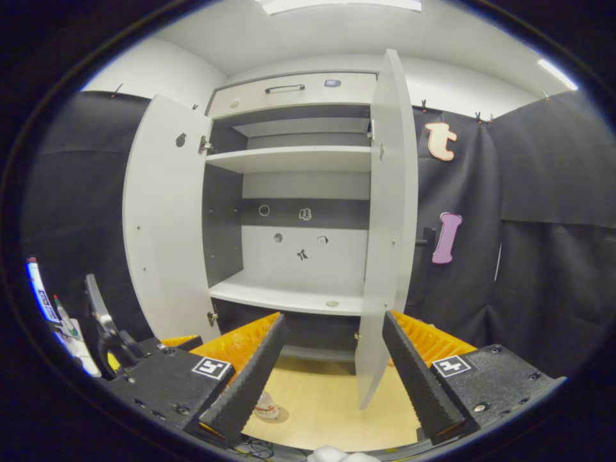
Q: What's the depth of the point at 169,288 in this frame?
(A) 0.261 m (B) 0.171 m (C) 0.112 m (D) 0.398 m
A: D
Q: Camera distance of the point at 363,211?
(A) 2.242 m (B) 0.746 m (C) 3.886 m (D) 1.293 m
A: B
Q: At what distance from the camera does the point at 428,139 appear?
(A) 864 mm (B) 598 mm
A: A
